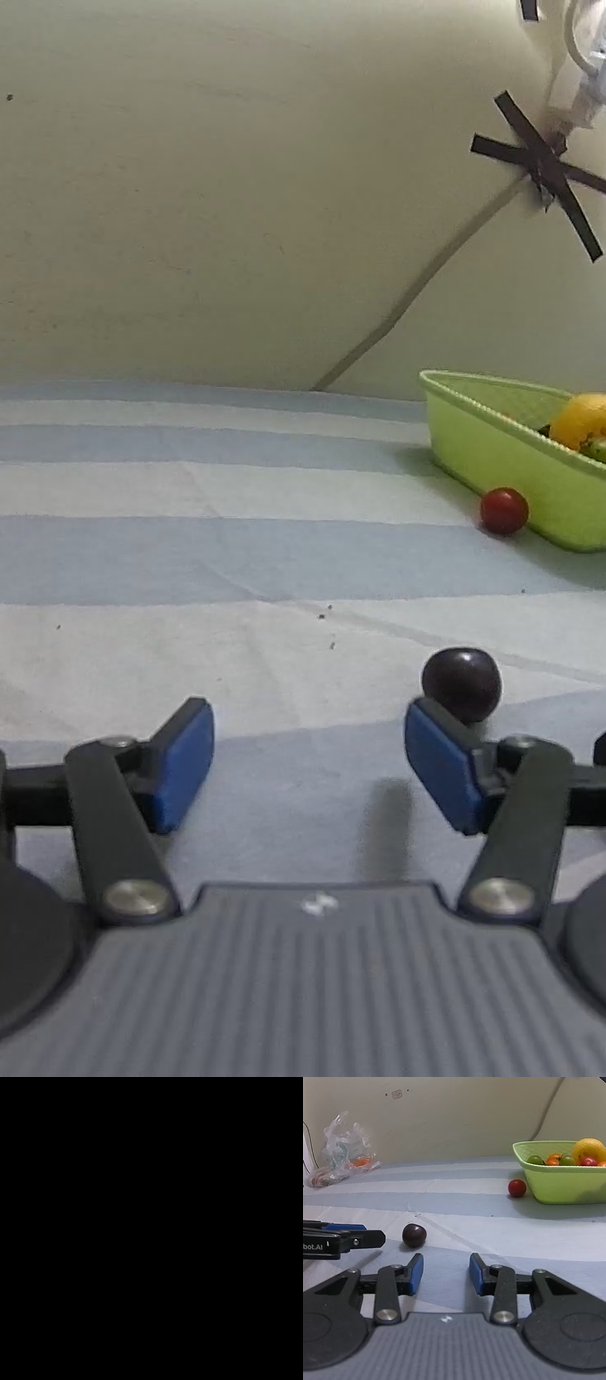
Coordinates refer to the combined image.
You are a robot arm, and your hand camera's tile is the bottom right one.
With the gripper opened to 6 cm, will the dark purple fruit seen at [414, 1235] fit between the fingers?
yes
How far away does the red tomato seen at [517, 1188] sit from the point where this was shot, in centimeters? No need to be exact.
It's about 25 cm away.
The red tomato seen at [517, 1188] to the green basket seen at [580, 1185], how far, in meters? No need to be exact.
About 0.09 m.
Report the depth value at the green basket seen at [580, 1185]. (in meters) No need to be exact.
The camera is 0.19 m from the green basket seen at [580, 1185].
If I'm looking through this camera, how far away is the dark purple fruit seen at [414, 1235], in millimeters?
202 mm.
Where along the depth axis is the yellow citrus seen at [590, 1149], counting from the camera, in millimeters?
Somewhere near 226 mm.
